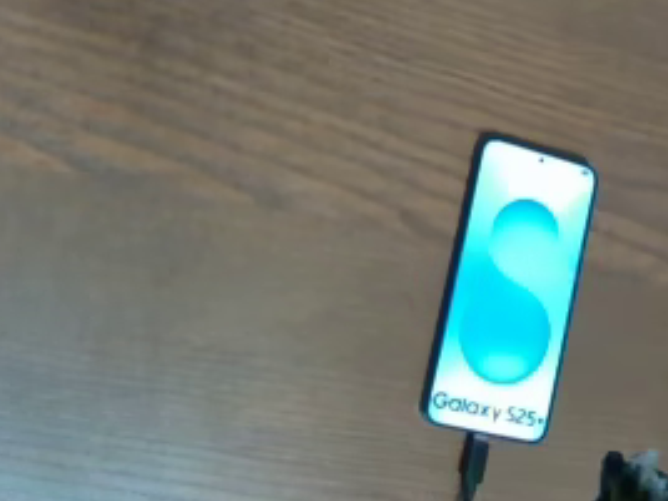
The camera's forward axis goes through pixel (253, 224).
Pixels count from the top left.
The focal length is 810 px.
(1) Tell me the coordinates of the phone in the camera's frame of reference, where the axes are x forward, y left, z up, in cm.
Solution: (43.8, -12.6, -8.9)
